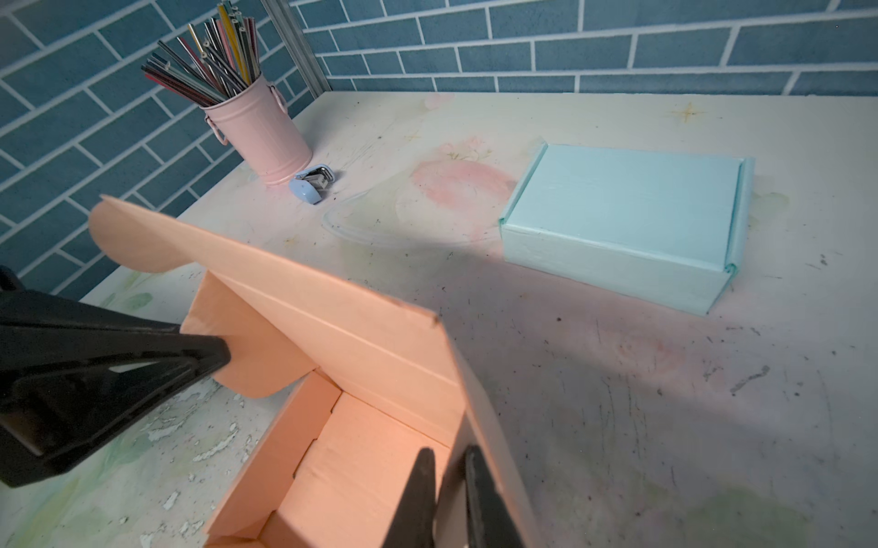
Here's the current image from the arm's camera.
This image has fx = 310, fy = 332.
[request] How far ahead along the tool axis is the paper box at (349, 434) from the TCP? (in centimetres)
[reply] 10 centimetres
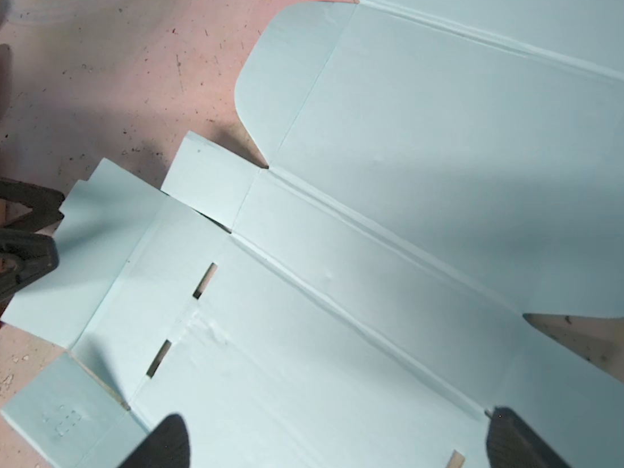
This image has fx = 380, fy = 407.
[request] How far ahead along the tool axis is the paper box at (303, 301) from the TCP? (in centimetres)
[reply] 9 centimetres
